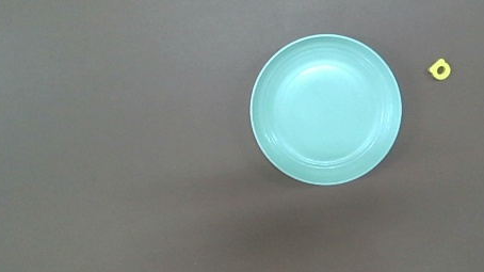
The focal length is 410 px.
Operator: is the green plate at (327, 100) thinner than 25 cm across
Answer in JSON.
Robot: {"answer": true}
